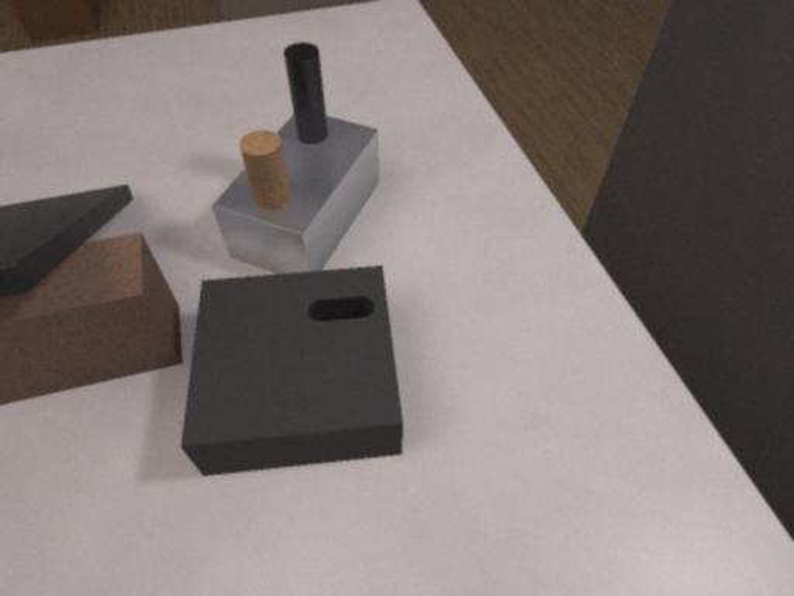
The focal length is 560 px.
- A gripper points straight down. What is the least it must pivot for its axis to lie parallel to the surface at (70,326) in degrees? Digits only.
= 0
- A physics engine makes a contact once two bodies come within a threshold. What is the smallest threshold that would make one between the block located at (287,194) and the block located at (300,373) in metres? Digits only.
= 0.014
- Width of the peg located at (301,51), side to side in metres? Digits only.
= 0.015
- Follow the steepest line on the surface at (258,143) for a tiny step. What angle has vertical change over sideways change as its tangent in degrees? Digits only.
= 0
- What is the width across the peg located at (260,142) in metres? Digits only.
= 0.016
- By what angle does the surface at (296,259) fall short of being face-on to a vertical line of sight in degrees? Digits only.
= 90
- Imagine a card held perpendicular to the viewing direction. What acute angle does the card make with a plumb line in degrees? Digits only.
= 53
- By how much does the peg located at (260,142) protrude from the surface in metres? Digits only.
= 0.030
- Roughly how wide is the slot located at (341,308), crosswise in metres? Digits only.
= 0.011
